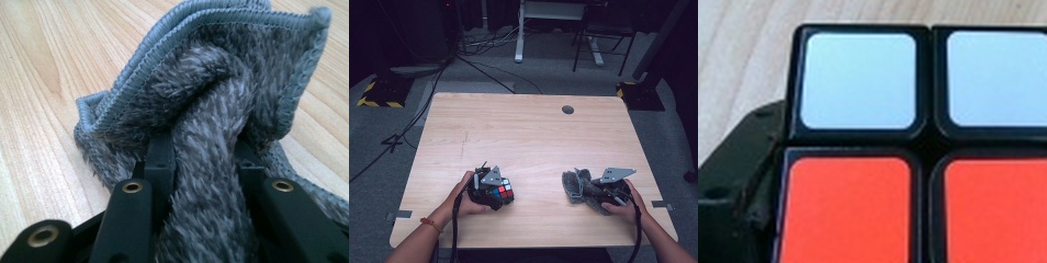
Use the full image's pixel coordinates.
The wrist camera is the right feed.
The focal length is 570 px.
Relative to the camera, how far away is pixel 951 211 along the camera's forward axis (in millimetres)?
74

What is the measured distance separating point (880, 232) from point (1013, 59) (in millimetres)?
34

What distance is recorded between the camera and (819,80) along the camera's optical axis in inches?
3.42

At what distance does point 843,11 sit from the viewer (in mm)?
156

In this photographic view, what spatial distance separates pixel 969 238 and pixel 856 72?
3.1 cm

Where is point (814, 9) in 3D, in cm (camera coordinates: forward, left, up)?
(15.7, 1.5, 3.3)

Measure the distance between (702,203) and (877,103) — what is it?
28mm

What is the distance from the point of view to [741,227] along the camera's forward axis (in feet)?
0.24

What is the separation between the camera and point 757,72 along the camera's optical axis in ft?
0.49

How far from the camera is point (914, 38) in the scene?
0.294 ft

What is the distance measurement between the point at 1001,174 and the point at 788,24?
0.313 feet

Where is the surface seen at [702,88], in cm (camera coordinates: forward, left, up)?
(14.9, 4.2, 1.1)

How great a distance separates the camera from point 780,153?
0.08 m

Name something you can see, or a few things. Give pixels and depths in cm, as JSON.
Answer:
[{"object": "cube", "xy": [1003, 93], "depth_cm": 8.2}]

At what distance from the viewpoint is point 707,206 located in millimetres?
72
